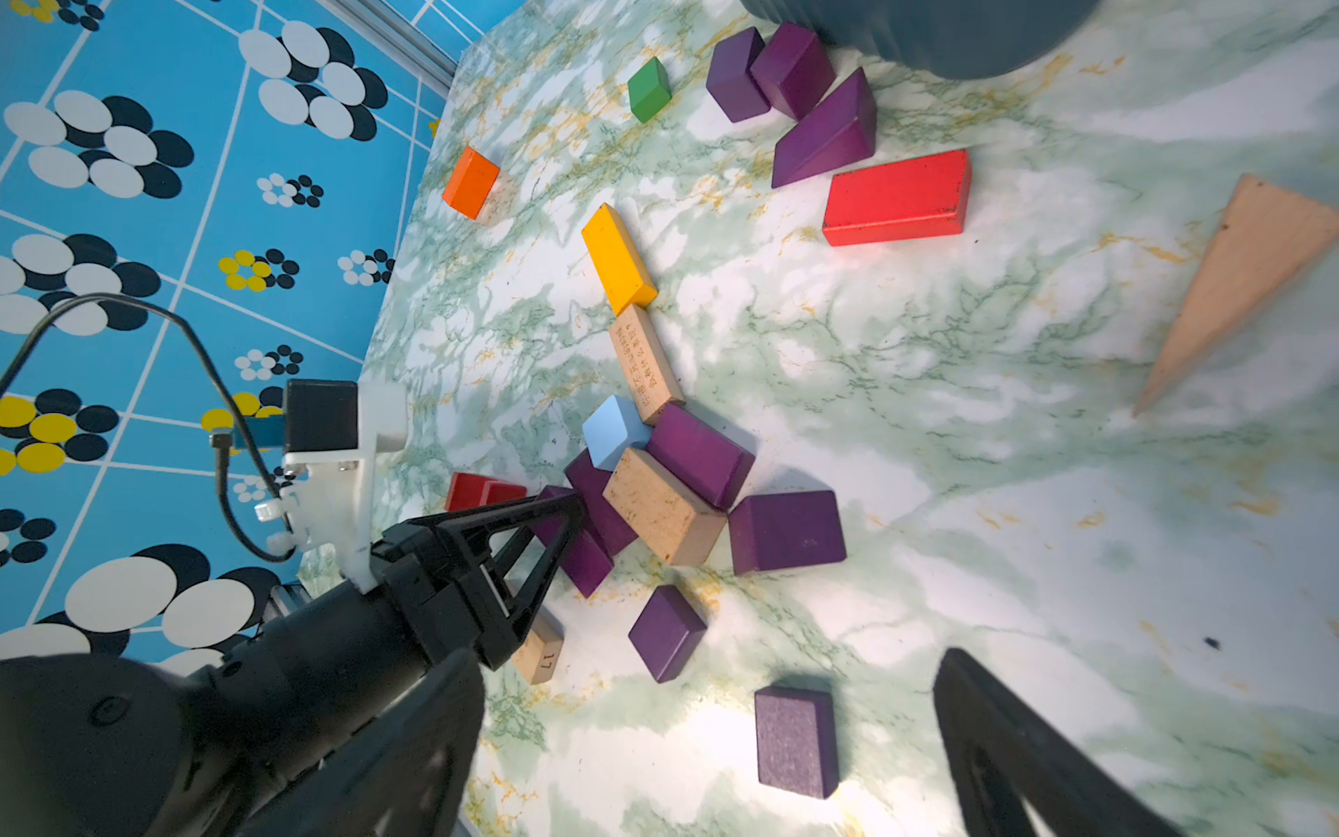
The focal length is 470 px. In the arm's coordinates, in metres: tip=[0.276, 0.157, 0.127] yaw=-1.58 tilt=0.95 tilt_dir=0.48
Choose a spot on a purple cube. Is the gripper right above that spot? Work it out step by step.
Purple cube: at (667, 632)
Spot straight below the gripper: (862, 633)
Offset right in the image ≈ -0.089 m
Offset up in the image ≈ -0.004 m
Image right, in the arm's axes = (cos(yaw), sin(yaw)) = (cos(-1.58), sin(-1.58)) = (-0.009, -1.000)
Image up, in the arm's axes = (-sin(yaw), cos(yaw)) = (1.000, -0.009)
Move = offset right × image right + offset up × image up = -0.089 × (-0.009, -1.000) + (-0.004) × (1.000, -0.009) = (-0.003, 0.089) m
Goal = tip + move = (0.276, 0.157) + (-0.003, 0.089) = (0.273, 0.246) m
Distance to move = √((-0.003)² + 0.089²) = 0.089 m
Lined up (within 0.02 m)? 0.089 ≥ 0.02, so no
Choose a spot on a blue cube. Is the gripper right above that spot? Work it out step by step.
Blue cube: at (616, 431)
Spot straight below the gripper: (862, 633)
Offset right in the image ≈ -0.115 m
Offset up in the image ≈ 0.090 m
Image right, in the arm's axes = (cos(yaw), sin(yaw)) = (cos(-1.58), sin(-1.58)) = (-0.009, -1.000)
Image up, in the arm's axes = (-sin(yaw), cos(yaw)) = (1.000, -0.009)
Move = offset right × image right + offset up × image up = -0.115 × (-0.009, -1.000) + 0.090 × (1.000, -0.009) = (0.091, 0.114) m
Goal = tip + move = (0.276, 0.157) + (0.091, 0.114) = (0.367, 0.271) m
Distance to move = √(0.091² + 0.114²) = 0.146 m
Lined up (within 0.02 m)? 0.146 ≥ 0.02, so no
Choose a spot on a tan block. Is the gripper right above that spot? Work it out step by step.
Tan block: at (671, 518)
Spot straight below the gripper: (862, 633)
Offset right in the image ≈ -0.076 m
Offset up in the image ≈ 0.044 m
Image right, in the arm's axes = (cos(yaw), sin(yaw)) = (cos(-1.58), sin(-1.58)) = (-0.009, -1.000)
Image up, in the arm's axes = (-sin(yaw), cos(yaw)) = (1.000, -0.009)
Move = offset right × image right + offset up × image up = -0.076 × (-0.009, -1.000) + 0.044 × (1.000, -0.009) = (0.045, 0.076) m
Goal = tip + move = (0.276, 0.157) + (0.045, 0.076) = (0.321, 0.233) m
Distance to move = √(0.045² + 0.076²) = 0.088 m
Lined up (within 0.02 m)? 0.088 ≥ 0.02, so no
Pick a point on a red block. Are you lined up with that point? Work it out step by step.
Red block: at (895, 201)
Spot straight below the gripper: (862, 633)
Offset right in the image ≈ 0.037 m
Offset up in the image ≈ 0.167 m
Image right, in the arm's axes = (cos(yaw), sin(yaw)) = (cos(-1.58), sin(-1.58)) = (-0.009, -1.000)
Image up, in the arm's axes = (-sin(yaw), cos(yaw)) = (1.000, -0.009)
Move = offset right × image right + offset up × image up = 0.037 × (-0.009, -1.000) + 0.167 × (1.000, -0.009) = (0.167, -0.039) m
Goal = tip + move = (0.276, 0.157) + (0.167, -0.039) = (0.443, 0.118) m
Distance to move = √(0.167² + (-0.039)²) = 0.171 m
Lined up (within 0.02 m)? 0.171 ≥ 0.02, so no
